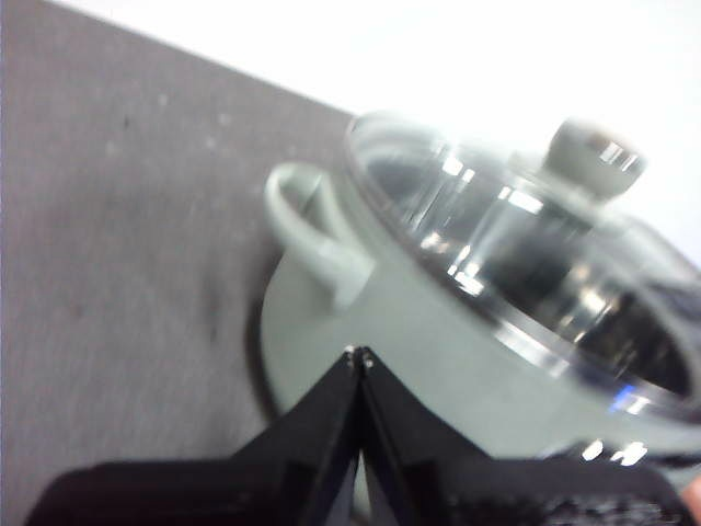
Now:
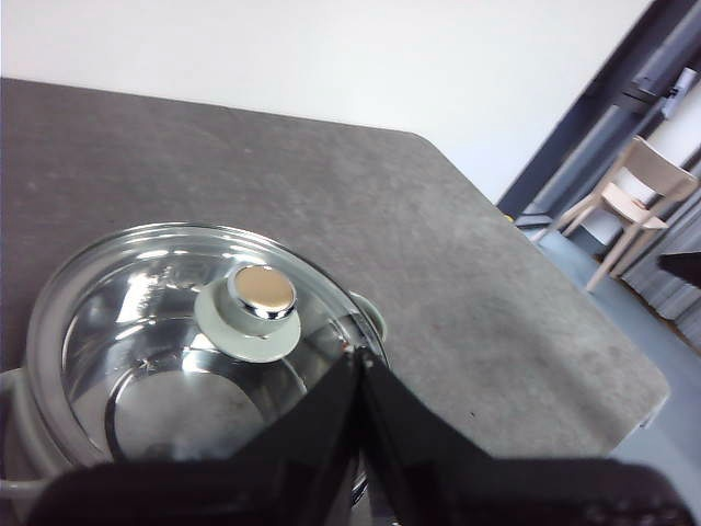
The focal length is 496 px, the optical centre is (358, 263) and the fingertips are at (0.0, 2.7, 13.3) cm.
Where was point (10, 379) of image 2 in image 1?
[317, 180]
